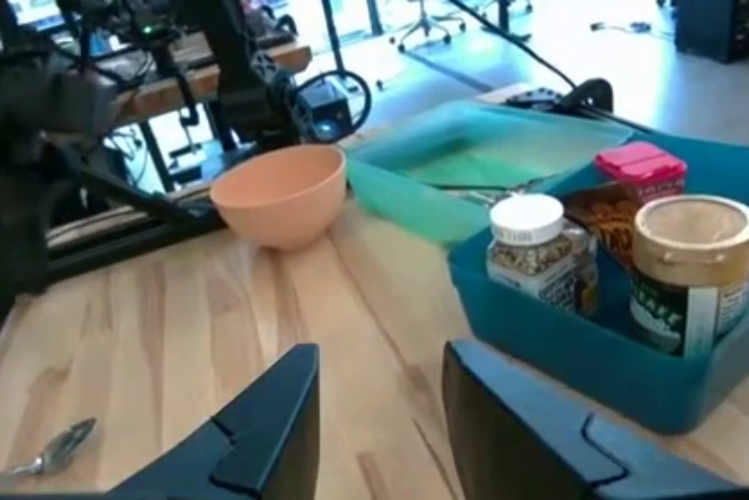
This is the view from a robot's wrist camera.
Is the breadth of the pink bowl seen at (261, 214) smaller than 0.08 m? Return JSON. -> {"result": false}
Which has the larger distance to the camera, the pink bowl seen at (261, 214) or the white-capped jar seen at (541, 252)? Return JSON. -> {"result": "pink bowl"}
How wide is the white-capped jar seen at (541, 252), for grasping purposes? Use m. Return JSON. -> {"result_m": 0.070}
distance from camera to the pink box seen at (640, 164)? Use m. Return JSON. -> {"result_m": 0.439}
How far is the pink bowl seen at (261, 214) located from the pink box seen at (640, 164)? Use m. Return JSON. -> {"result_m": 0.338}
